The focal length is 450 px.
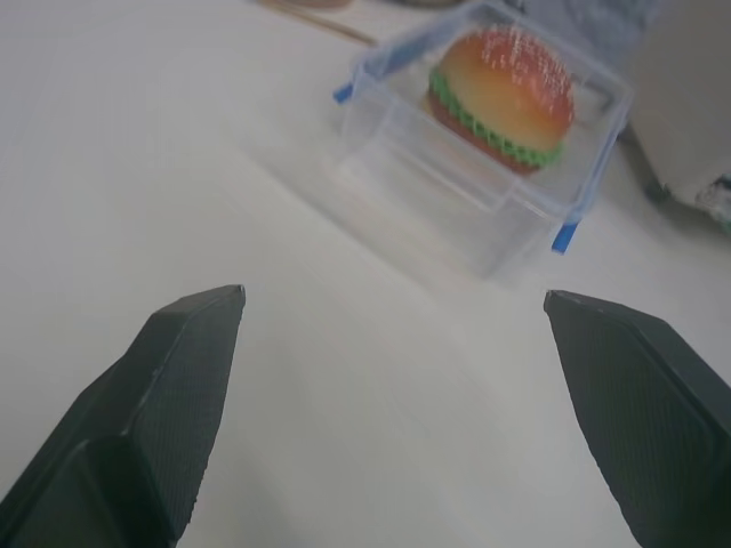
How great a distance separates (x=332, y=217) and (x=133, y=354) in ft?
0.722

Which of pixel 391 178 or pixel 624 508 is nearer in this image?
pixel 624 508

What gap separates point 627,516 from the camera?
72 millimetres

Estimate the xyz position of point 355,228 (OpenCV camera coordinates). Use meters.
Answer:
(-0.006, -0.029, 0.281)

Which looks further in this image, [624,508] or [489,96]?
[489,96]

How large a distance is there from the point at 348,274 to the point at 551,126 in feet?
0.521

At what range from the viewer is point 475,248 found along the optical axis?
0.970 feet

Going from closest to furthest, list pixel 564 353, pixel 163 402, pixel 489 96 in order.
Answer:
pixel 163 402, pixel 564 353, pixel 489 96

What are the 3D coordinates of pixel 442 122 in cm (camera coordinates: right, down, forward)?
(5.2, -10.3, 30.2)

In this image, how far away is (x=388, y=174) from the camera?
1.035 feet

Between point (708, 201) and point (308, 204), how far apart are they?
0.307 metres

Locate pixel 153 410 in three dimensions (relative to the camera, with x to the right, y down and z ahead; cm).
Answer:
(-2.9, 1.8, 6.1)

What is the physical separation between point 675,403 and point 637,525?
2.3 centimetres

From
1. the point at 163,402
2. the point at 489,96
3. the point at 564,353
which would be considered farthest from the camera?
the point at 489,96

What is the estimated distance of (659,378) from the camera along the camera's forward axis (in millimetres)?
66

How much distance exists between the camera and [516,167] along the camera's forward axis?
0.948 feet

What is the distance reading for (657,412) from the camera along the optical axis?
6.6 centimetres

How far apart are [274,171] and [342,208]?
50 mm

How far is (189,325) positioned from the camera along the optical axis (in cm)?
7.3

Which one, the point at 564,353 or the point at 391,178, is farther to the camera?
the point at 391,178

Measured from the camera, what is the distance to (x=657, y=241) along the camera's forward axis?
351 mm

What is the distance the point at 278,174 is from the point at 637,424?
10.07 inches

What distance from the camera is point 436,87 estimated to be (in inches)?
12.09
